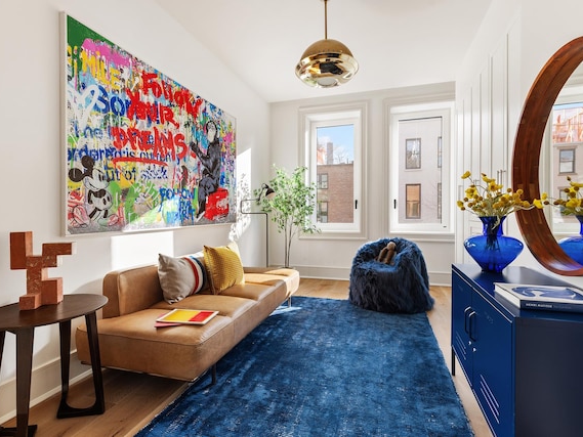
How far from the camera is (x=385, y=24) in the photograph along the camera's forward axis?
286cm

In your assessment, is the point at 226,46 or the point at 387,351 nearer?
the point at 387,351

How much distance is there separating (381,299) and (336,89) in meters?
2.96

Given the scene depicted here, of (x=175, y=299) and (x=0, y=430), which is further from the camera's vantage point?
(x=175, y=299)

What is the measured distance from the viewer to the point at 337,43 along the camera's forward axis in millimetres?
2467

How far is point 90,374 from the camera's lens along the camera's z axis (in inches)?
80.0

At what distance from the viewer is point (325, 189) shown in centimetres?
489

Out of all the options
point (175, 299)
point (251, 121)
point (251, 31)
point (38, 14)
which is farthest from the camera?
point (251, 121)

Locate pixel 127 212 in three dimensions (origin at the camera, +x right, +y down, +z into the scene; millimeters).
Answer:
(-1170, -44, 2265)

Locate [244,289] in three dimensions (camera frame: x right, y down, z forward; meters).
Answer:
(-0.39, 0.59, 2.60)

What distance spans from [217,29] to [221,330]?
270cm

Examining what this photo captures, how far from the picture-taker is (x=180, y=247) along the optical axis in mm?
2886

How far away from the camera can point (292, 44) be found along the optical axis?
322 centimetres

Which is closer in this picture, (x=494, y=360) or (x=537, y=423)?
(x=537, y=423)

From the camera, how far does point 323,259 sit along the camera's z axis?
4.72 m

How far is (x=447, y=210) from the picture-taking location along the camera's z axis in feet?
14.2

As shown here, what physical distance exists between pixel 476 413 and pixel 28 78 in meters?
2.90

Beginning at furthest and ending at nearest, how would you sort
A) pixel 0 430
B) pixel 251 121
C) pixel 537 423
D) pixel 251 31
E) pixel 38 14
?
pixel 251 121, pixel 251 31, pixel 38 14, pixel 0 430, pixel 537 423

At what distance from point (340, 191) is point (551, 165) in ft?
10.8

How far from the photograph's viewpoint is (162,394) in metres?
1.78

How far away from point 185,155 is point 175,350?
1798 millimetres

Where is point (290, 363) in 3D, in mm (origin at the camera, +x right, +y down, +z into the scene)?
(-5, 979, 2099)

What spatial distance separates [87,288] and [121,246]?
360 millimetres
